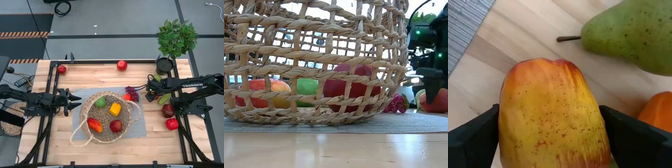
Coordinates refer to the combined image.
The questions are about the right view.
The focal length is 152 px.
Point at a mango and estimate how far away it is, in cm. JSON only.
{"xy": [551, 112], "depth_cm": 7.9}
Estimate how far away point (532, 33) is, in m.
0.138
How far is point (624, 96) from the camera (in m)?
0.149
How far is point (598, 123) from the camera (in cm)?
8.3
